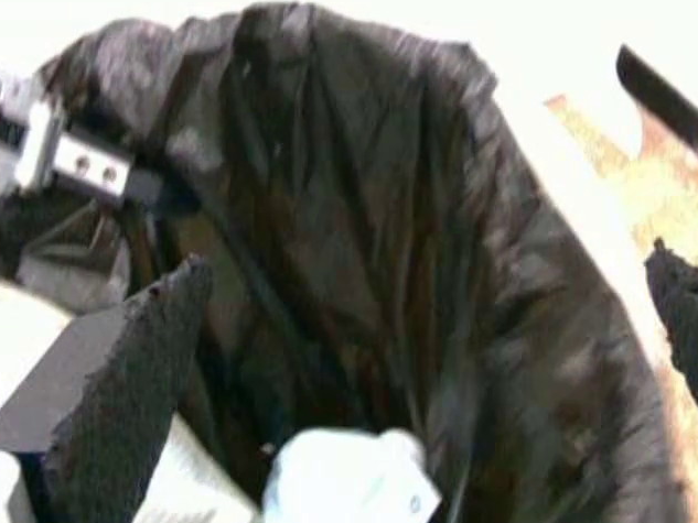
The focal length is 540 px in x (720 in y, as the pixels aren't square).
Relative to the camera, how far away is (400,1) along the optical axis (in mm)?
593

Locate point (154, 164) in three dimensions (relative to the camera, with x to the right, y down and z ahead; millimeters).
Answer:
(-85, -32, 243)

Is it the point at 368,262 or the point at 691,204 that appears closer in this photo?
the point at 368,262

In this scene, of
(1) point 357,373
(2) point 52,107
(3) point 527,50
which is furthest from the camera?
(3) point 527,50

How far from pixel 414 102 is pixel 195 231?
0.11 m

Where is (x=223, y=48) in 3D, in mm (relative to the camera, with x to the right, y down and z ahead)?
(-51, -65, 225)

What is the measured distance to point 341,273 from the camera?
24.7 cm

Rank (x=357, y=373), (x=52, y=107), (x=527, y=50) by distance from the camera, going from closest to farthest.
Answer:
1. (x=52, y=107)
2. (x=357, y=373)
3. (x=527, y=50)

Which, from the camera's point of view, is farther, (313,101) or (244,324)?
(244,324)

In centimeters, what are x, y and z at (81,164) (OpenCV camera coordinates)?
(-11.1, -3.0, 23.3)

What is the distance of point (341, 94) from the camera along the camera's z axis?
217 millimetres

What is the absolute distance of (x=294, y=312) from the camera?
25.9 cm

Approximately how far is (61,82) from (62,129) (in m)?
0.02

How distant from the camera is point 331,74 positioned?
216 mm

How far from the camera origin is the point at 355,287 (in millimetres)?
246

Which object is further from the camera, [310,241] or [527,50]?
[527,50]

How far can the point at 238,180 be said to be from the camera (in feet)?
0.80

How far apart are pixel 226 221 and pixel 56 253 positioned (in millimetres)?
72

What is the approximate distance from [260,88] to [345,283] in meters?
0.07

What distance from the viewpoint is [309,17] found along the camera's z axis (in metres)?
0.21

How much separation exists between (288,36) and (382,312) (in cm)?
9.8

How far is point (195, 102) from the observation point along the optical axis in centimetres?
23.2

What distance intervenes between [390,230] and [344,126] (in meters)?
0.04
